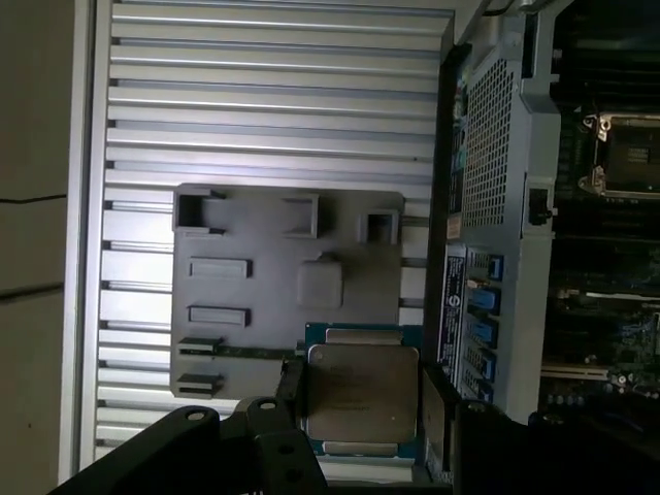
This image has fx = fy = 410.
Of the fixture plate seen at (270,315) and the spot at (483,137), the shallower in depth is the spot at (483,137).
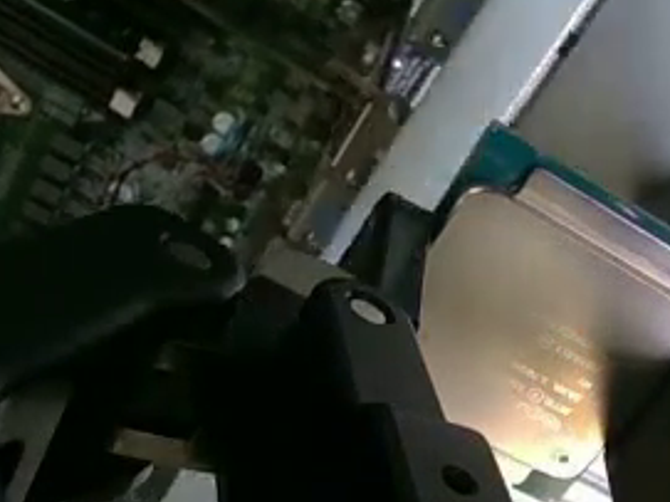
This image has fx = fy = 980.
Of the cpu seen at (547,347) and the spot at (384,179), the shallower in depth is the cpu seen at (547,347).
